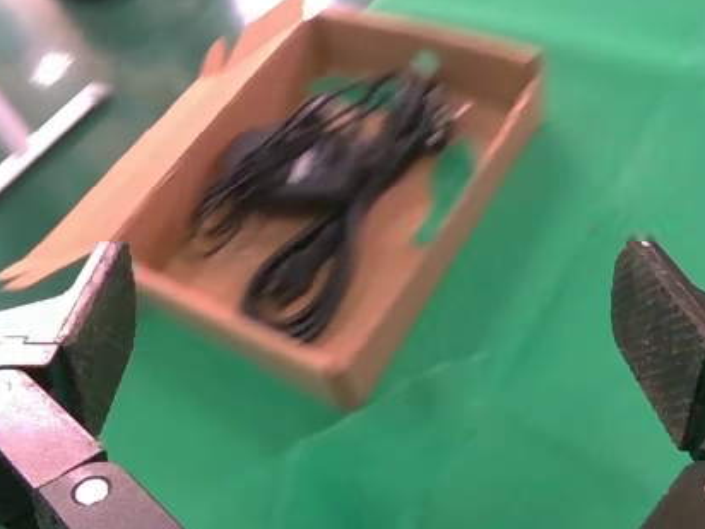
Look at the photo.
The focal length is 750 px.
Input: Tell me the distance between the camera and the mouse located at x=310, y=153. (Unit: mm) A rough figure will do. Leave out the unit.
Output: 494
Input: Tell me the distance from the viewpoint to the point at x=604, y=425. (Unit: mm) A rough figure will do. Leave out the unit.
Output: 377
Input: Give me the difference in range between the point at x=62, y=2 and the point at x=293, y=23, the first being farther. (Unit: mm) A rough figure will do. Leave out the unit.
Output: 1649
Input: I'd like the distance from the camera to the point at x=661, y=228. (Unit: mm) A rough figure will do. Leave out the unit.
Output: 427
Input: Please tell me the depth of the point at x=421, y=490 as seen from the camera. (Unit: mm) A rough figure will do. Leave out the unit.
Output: 379
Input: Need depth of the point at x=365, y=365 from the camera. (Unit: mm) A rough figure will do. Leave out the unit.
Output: 397
